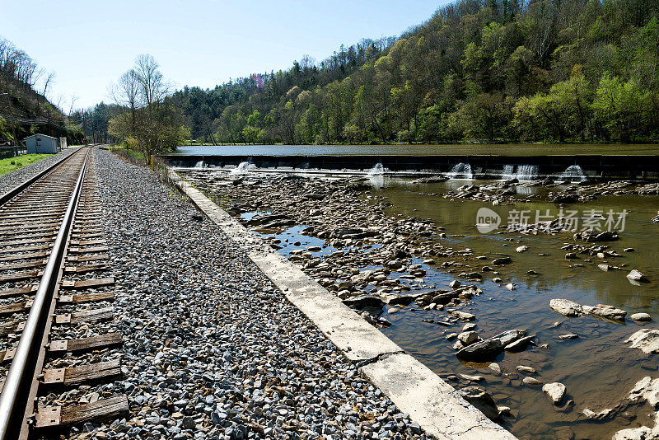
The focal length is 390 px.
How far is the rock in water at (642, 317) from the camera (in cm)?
543.4
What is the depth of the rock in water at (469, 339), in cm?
482.4
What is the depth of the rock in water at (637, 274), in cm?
695.3
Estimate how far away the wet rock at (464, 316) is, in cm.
556.2
